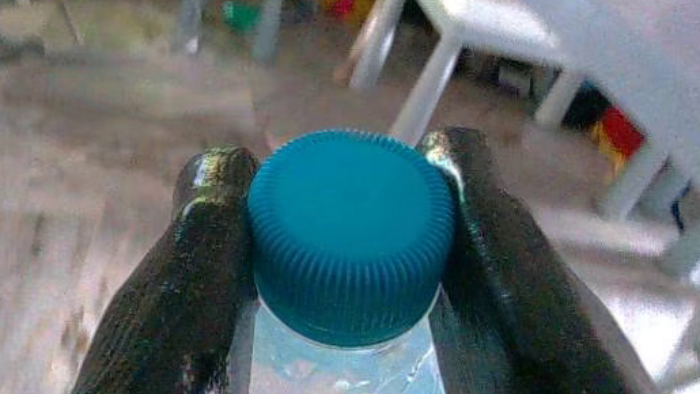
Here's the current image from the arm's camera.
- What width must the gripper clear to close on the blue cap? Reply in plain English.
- It measures about 0.027 meters.
